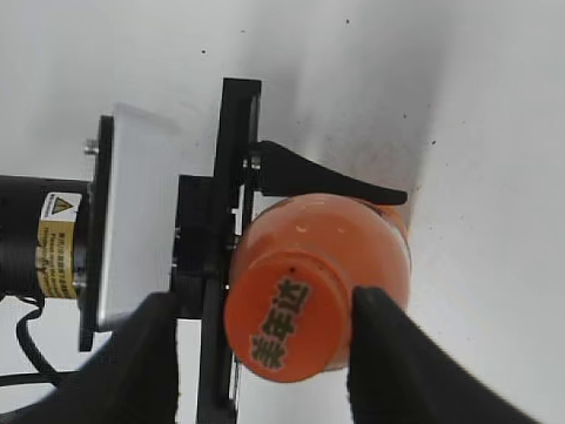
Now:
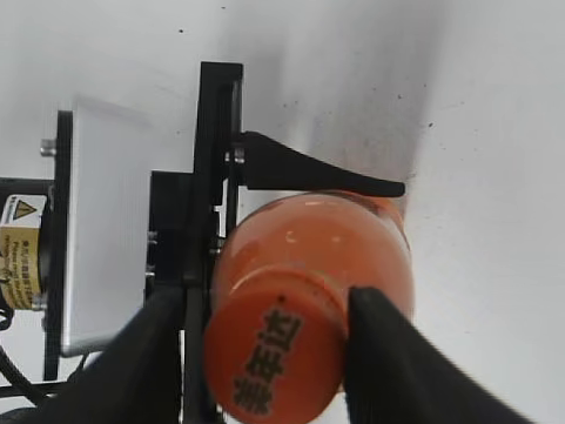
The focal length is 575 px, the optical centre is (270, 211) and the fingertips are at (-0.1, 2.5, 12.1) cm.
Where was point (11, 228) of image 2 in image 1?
[49, 221]
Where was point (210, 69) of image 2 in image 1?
[232, 85]
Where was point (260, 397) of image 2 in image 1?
[274, 353]
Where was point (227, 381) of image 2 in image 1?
[246, 340]
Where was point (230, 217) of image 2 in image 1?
[246, 217]
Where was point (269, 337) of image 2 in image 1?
[282, 302]
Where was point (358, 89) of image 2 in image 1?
[367, 108]
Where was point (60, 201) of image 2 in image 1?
[100, 194]
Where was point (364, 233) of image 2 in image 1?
[366, 227]
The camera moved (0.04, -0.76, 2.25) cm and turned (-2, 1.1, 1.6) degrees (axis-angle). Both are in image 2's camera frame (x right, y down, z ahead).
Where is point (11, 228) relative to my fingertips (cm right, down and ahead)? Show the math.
Same point in image 1: (49, 221)
Lens distortion: small
Corrected for the turn = (49, 221) rotated by (2, -1.1, -1.6) degrees = (36, 207)
Parallax in x = 36 - 11 = 25 px
Pixels from centre = 36 - 270 = -234 px
Depth = (focal length × move right - pixels from centre × move ahead) / parallax = (575 × 0.04 - (-234) × 2.25) / 25 = (23 - (-526.5)) / 25 = 549.5 / 25 = 22.0 cm
Right of the camera = (x - centre x) × depth / focal length = (11 - 270) × 22.0 / 575 = -9.9 cm
Down from the camera = (y - centre y) × depth / focal length = (228 - 211) × 22.0 / 575 = 0.7 cm
Offset = (right, down, depth) - fingertips = (-9.9, 0.7, 22.0) - (-0.1, 2.5, 12.1) = (-9.8, -1.8, 9.9) cm
Between the fingers? no
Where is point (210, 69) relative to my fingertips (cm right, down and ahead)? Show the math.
Same point in image 1: (232, 85)
Lens distortion: small
Corrected for the turn = (232, 85) rotated by (2, -1.1, -1.6) degrees = (217, 65)
Parallax in x = 217 - 210 = 7 px, too small to triangulate
Estimated depth ≈ 24.0 cm
Right of the camera = (x - centre x) × depth / focal length = (210 - 270) × 24.0 / 575 = -2.5 cm
Down from the camera = (y - centre y) × depth / focal length = (69 - 211) × 24.0 / 575 = -5.9 cm
Offset = (right, down, depth) - fingertips = (-2.5, -5.9, 24.0) - (-0.1, 2.5, 12.1) = (-2.4, -8.4, 11.9) cm
Between the fingers? no
